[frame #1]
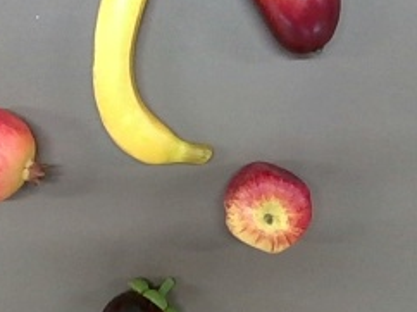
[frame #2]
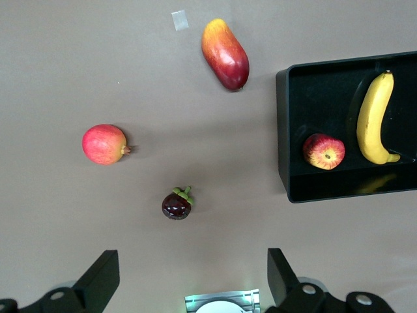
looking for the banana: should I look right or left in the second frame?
right
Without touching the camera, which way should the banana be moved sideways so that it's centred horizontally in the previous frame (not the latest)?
right
